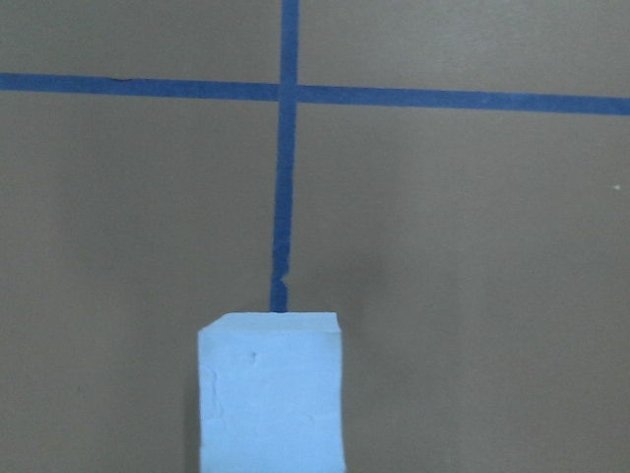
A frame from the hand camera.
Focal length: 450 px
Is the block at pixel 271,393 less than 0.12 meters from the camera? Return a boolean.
false
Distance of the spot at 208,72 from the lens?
0.25 meters
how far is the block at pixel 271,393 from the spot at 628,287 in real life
0.20 meters
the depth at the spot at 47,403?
0.24 meters
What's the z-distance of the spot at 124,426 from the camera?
0.24 meters
